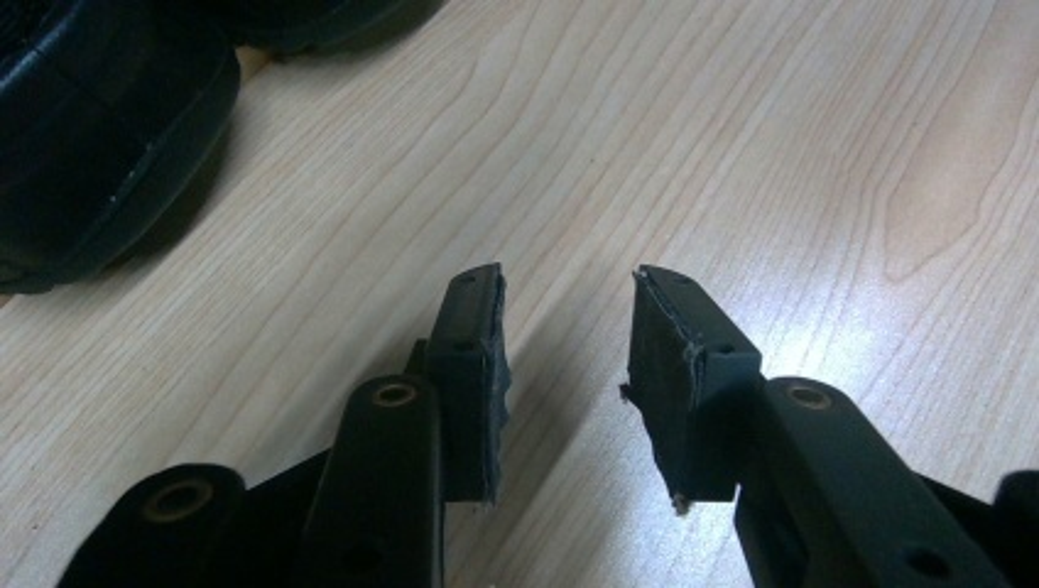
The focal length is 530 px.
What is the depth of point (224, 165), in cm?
14.5
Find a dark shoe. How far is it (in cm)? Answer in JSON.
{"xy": [280, 25], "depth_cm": 13.0}
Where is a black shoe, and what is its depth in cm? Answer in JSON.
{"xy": [116, 67], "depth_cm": 10.1}
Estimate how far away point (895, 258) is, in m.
0.143
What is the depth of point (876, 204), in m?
0.147
